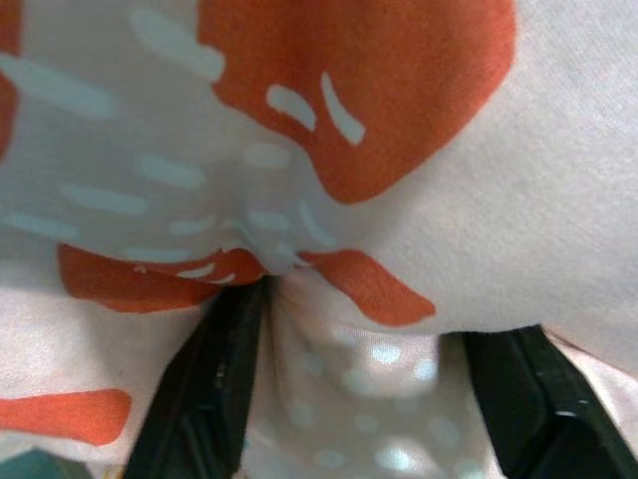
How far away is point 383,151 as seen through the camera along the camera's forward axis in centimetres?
5.1

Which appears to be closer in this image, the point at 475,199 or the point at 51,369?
the point at 475,199

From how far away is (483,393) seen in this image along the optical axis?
91 mm

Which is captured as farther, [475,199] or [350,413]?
[350,413]

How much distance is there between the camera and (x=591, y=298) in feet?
0.202

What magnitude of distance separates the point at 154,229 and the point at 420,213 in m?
0.041

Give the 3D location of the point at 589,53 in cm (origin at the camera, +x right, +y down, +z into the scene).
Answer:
(3.3, -2.2, 4.9)

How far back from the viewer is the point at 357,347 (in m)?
0.090

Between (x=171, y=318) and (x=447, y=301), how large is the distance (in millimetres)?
59

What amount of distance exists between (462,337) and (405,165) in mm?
57

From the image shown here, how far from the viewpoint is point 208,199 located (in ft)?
0.203

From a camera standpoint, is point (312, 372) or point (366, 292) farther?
point (312, 372)

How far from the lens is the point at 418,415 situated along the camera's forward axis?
0.324 ft

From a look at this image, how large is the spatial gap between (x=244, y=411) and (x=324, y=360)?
21 mm

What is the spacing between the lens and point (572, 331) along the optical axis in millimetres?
86

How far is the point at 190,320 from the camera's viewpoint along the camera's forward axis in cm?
9.0

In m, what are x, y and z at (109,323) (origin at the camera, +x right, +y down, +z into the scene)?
(-0.044, 0.019, 0.086)

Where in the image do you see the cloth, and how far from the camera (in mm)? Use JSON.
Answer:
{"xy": [329, 200], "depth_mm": 57}
